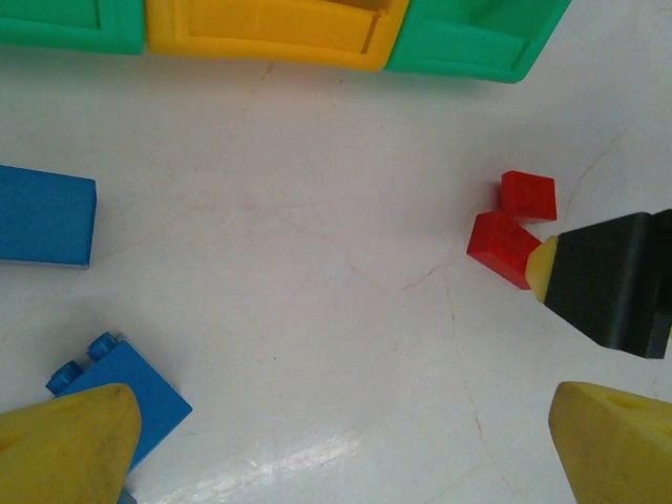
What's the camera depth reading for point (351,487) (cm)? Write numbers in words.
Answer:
twenty-three centimetres
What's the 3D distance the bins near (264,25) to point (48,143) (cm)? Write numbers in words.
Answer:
ten centimetres
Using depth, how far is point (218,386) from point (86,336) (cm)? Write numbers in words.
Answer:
six centimetres
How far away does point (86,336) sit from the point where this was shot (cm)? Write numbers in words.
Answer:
seventeen centimetres
